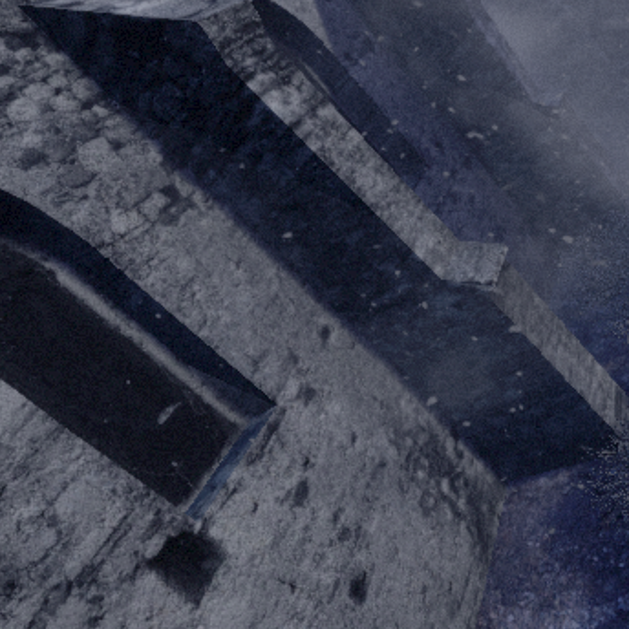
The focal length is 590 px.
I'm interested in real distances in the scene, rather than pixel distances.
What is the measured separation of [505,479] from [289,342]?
2.87 metres

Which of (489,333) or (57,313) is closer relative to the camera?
(57,313)

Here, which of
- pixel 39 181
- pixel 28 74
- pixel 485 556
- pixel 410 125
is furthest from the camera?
pixel 410 125

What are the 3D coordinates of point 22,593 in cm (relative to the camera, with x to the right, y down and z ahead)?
(-148, 146, 338)

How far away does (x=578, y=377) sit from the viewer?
4952mm

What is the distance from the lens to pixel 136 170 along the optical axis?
4.84m

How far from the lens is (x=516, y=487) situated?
586 centimetres

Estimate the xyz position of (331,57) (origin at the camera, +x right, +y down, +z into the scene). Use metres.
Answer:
(0.27, -3.13, 7.20)

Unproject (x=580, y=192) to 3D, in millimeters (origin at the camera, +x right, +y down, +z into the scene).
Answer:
(3908, -1780, 8008)

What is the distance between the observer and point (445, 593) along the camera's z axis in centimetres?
495

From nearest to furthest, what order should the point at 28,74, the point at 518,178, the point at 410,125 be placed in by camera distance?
1. the point at 28,74
2. the point at 410,125
3. the point at 518,178

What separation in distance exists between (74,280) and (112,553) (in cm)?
198

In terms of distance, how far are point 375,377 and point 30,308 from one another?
2.79 m

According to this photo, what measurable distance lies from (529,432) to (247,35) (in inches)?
167

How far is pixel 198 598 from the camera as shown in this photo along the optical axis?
384cm

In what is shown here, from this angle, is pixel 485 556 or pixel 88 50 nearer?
pixel 88 50

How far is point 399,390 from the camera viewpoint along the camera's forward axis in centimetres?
559

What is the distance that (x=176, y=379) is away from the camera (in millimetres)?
4780

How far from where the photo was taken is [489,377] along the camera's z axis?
5.20 m

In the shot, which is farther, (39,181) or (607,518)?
(607,518)

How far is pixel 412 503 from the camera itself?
5.13 m

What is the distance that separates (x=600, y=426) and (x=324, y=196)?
3.20m

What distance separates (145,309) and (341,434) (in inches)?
72.2
